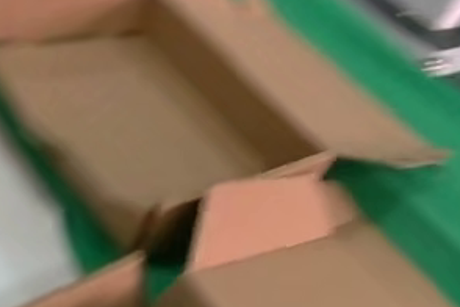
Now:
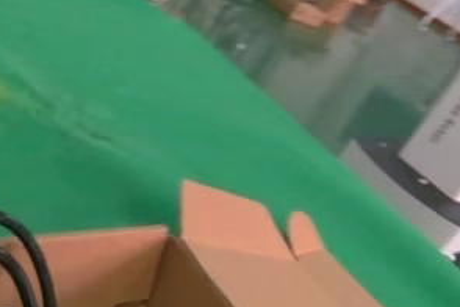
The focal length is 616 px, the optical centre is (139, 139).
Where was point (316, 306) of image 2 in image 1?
[259, 39]
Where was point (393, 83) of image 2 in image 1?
out of view
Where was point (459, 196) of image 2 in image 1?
[442, 23]
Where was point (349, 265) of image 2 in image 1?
[291, 24]
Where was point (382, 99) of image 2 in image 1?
out of view
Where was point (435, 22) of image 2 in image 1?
out of view
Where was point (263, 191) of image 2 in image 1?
out of view
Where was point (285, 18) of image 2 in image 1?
out of view
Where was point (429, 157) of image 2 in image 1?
out of view
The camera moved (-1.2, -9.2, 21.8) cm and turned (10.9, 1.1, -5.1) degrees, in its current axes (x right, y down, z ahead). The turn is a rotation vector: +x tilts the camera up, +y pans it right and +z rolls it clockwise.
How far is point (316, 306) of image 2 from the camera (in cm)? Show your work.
In image 1: (259, 39)
Lens distortion: small
With the camera's turn undone = (259, 39) rotated by (-10.9, -1.1, 5.1) degrees = (249, 167)
Shift in y = 167 - 306 = -139 px
Pixels from centre = 167 - 139 = 28 px
Depth = (focal length * move down - pixels from centre * move ahead) / shift = (616 * (-9.2) - 28 * 21.8) / (-139) = (-5667.2 - 610.4) / (-139) = -6277.6 / (-139) = 45.2 cm
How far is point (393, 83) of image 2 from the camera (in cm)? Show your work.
In image 1: out of view, so can't triangulate
Depth by eye ≈ 425.1 cm
